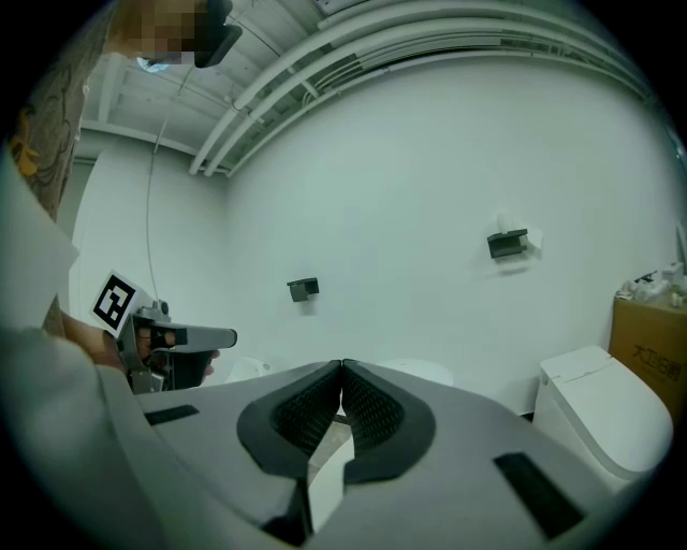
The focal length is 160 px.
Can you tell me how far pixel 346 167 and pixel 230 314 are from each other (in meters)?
1.750

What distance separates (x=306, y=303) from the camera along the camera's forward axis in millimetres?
1088

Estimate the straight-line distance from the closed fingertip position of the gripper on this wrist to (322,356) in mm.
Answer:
1060

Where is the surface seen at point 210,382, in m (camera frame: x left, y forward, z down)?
(1.265, 1.129, 1.018)

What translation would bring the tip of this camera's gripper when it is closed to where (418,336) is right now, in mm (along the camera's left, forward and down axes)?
(-395, 658, 256)

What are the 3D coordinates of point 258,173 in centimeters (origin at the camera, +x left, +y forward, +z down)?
(86.0, 137.5, -105.2)

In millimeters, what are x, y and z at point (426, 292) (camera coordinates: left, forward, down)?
(-414, 746, 78)

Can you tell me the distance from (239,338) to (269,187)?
1575 mm

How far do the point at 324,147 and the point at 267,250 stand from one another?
92.1 centimetres

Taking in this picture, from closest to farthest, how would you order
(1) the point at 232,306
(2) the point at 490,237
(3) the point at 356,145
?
1. (2) the point at 490,237
2. (3) the point at 356,145
3. (1) the point at 232,306

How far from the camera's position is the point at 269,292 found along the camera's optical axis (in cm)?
126.5

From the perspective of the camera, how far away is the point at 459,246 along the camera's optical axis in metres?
0.668

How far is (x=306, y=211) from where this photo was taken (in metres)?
1.075

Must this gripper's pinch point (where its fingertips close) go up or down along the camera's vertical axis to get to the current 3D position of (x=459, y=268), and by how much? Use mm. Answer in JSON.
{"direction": "up", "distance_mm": 95}

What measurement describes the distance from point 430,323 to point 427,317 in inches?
1.46

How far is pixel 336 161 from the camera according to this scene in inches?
37.76

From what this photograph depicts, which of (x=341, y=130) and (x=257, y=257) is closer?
(x=341, y=130)

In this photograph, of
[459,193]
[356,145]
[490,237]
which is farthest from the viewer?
[356,145]

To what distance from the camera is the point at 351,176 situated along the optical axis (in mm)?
914

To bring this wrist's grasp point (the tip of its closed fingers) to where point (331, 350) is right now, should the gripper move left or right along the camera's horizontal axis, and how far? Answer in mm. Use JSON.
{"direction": "left", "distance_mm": 69}

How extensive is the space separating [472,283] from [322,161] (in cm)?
119.6

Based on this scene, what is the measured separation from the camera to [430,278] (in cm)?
73.6

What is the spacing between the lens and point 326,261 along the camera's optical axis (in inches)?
39.61

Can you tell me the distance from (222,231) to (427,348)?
2.208 meters

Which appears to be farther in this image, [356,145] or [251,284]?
[251,284]

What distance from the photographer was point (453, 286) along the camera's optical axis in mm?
687

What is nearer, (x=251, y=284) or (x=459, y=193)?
(x=459, y=193)
